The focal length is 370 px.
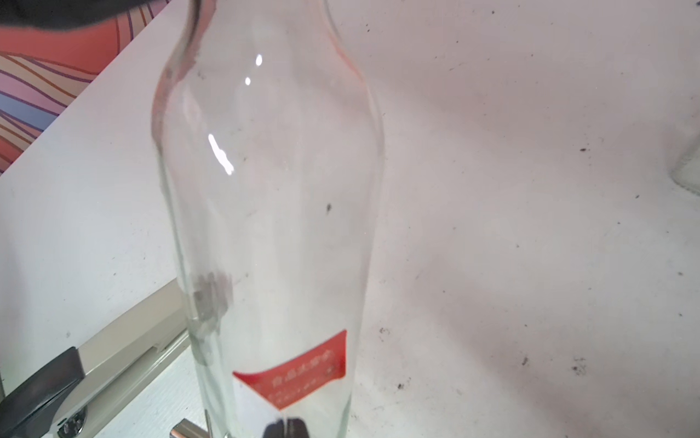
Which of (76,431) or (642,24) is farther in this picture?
(642,24)

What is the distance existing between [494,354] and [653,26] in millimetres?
238

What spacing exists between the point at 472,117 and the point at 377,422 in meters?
0.207

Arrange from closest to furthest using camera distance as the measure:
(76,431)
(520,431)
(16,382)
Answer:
(520,431) < (76,431) < (16,382)

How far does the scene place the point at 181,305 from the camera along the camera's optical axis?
23.5cm

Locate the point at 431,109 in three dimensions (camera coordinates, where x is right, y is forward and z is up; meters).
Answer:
(0.060, 0.304, 0.079)

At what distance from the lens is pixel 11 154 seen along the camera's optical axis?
44.5cm

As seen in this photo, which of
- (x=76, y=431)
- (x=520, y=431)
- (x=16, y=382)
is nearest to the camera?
(x=520, y=431)

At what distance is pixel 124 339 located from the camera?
22.3cm

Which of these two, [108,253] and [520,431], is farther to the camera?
[108,253]

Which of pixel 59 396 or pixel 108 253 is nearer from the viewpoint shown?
pixel 59 396

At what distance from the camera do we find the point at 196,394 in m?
0.239

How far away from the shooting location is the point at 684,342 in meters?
0.207

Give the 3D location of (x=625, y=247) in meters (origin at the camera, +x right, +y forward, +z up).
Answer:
(0.148, 0.231, -0.015)

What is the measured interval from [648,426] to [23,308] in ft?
1.537

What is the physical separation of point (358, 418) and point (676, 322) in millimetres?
166

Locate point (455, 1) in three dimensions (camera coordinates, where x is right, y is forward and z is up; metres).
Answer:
(0.089, 0.350, 0.177)

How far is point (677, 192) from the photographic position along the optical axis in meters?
0.239

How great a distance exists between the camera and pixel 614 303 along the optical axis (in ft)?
0.720

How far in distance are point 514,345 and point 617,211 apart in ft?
0.311

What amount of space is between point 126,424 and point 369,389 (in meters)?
0.179

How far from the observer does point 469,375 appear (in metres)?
0.216

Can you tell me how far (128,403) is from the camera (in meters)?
0.246
